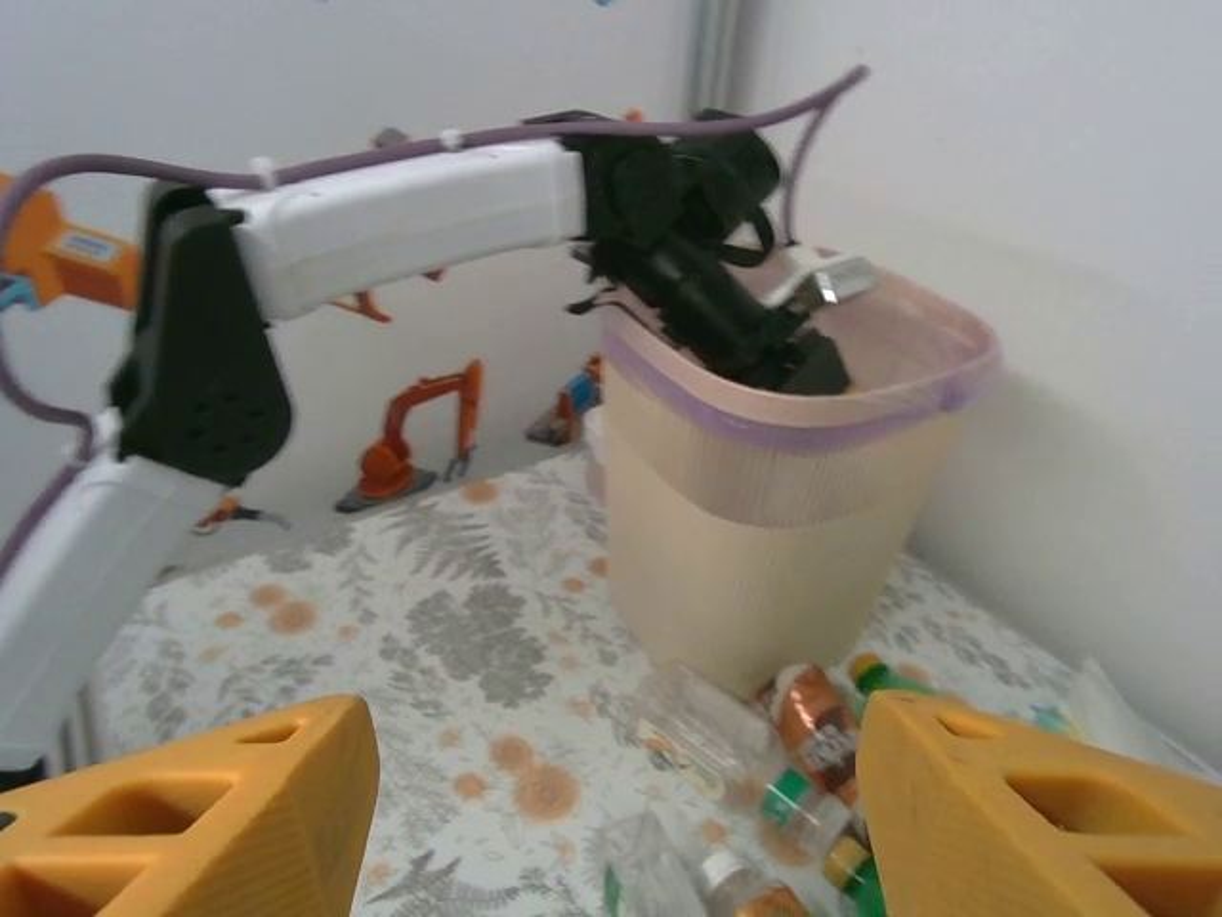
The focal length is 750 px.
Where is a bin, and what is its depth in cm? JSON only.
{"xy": [760, 507], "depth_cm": 48.6}
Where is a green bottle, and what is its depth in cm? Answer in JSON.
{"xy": [850, 868], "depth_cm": 46.4}
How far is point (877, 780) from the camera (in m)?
0.089
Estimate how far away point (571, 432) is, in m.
1.010
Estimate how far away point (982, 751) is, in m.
0.074
